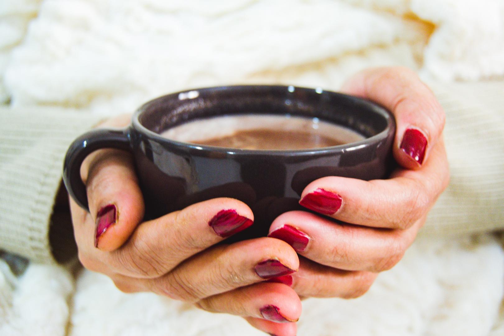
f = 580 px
### From where this photo was taken, how far away is the hot chocolate? Use inches. Format: JSON
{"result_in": 12.3}

### What's the camera depth reading for the mug rim? Use inches. Format: JSON
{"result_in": 8.4}

